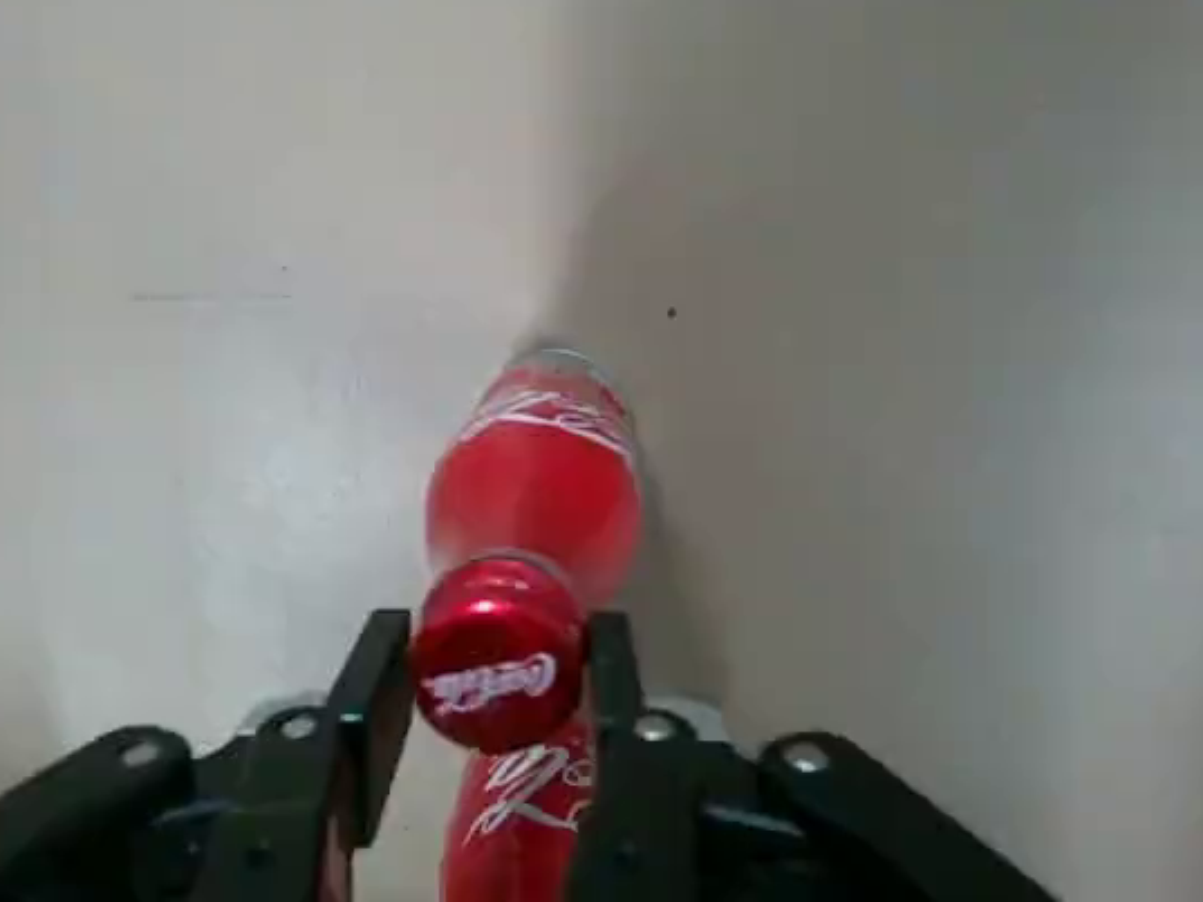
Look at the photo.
In reality, the cap is 3 centimetres wide.
The depth at the cap is 13 centimetres.
